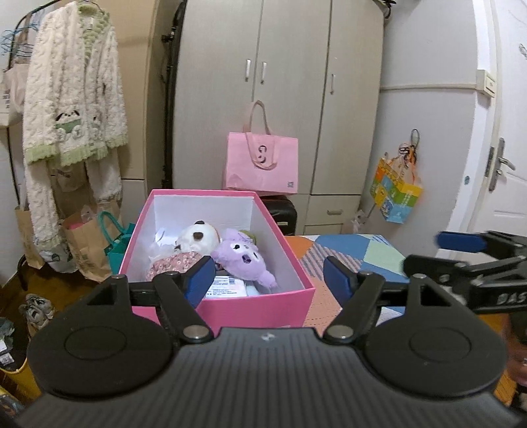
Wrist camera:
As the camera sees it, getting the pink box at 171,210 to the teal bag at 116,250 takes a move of 46.1 cm left, 18.9 cm down and 45.1 cm forward.
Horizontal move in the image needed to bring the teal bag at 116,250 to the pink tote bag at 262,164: right.
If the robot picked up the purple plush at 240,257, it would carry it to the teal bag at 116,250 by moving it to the left in the frame.
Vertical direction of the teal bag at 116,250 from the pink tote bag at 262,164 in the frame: down
